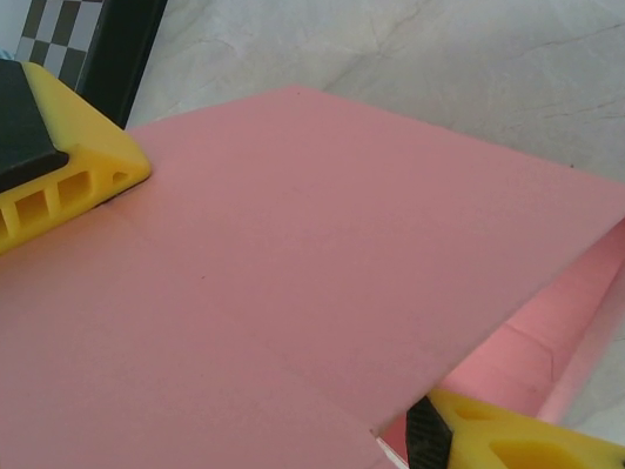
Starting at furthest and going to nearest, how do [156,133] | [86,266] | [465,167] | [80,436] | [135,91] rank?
[135,91] → [156,133] → [465,167] → [86,266] → [80,436]

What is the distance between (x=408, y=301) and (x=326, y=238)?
2.6 centimetres

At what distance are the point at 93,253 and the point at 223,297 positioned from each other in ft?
0.125

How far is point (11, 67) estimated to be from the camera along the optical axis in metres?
0.117

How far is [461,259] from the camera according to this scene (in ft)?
0.307

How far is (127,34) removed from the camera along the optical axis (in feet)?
1.198

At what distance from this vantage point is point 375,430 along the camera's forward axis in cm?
6.4

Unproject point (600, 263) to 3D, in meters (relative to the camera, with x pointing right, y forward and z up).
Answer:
(0.104, 0.170, -0.011)

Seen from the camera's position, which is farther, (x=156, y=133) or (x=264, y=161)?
(x=156, y=133)

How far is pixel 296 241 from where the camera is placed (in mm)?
102

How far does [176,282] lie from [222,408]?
0.110 ft

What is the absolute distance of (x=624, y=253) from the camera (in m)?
0.167

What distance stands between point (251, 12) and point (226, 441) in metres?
0.308

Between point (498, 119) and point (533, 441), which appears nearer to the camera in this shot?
point (533, 441)

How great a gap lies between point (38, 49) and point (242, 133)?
38.1 centimetres

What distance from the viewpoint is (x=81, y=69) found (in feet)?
1.189

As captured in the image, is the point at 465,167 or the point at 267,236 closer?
the point at 267,236

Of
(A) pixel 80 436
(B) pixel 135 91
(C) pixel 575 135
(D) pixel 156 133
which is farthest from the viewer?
(B) pixel 135 91

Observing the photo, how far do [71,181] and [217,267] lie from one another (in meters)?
0.054

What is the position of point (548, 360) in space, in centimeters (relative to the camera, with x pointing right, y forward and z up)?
(8.9, 17.6, -4.7)

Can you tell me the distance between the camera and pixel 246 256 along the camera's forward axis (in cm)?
9.9

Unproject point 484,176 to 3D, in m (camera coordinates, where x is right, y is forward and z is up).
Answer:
(0.044, 0.120, 0.015)

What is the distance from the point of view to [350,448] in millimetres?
62
